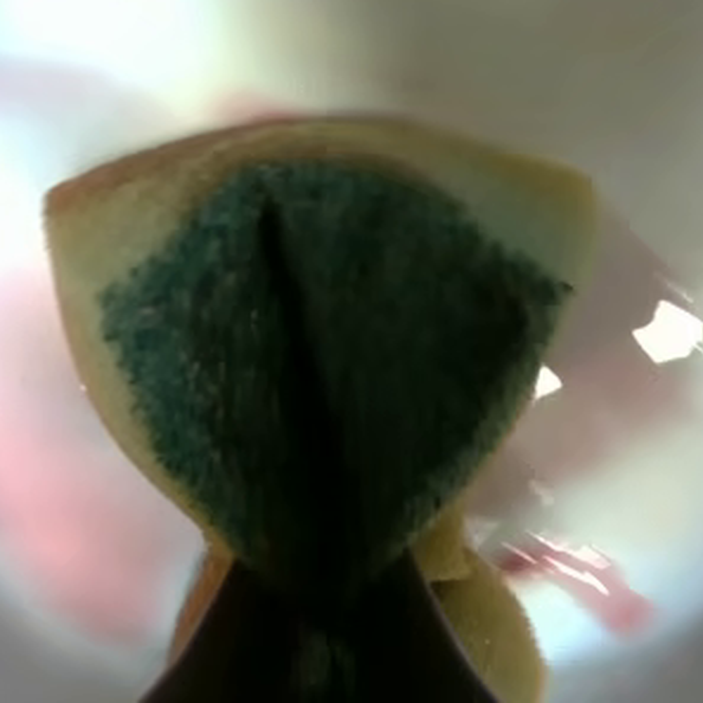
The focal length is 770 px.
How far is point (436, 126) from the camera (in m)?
0.094
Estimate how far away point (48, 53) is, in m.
0.082
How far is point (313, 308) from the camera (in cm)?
7.8
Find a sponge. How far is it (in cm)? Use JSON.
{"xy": [318, 268], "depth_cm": 7.9}
